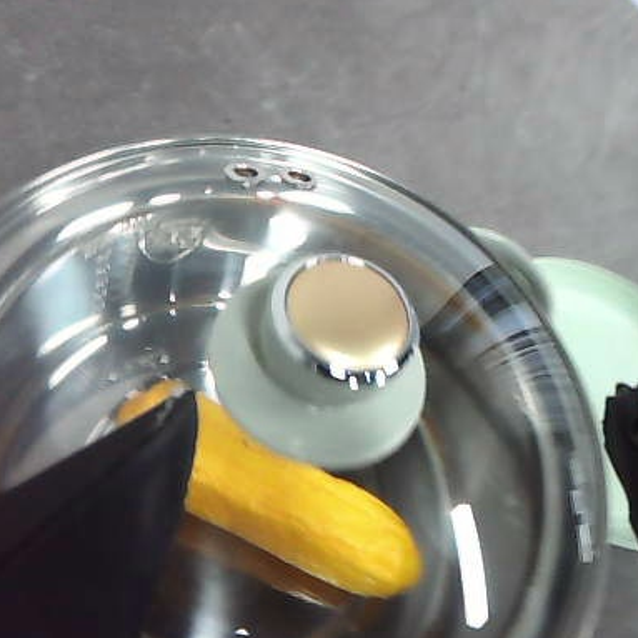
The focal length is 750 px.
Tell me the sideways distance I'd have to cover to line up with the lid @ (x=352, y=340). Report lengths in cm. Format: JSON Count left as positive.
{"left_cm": 1.5}
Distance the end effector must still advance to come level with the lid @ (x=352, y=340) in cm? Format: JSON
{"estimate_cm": 8.1}
